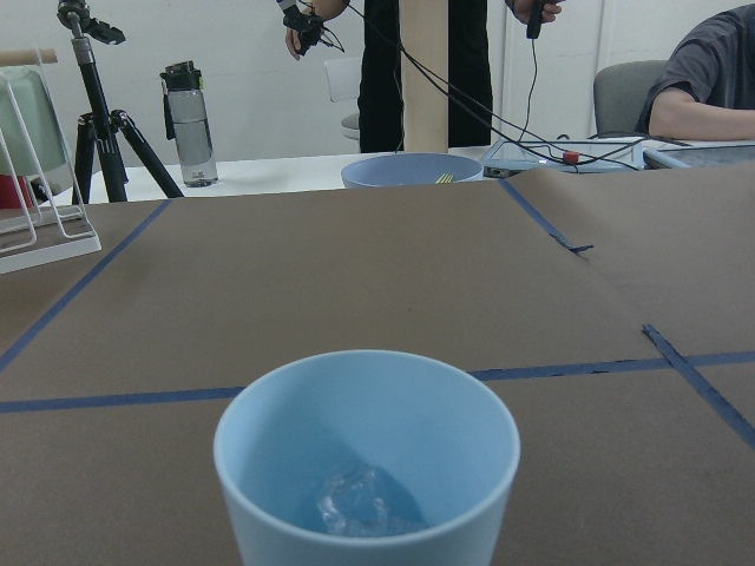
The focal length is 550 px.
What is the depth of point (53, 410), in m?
0.30
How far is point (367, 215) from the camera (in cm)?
57.1
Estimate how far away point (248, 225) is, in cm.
55.7
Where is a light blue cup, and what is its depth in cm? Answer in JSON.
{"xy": [407, 418], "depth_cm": 17.3}
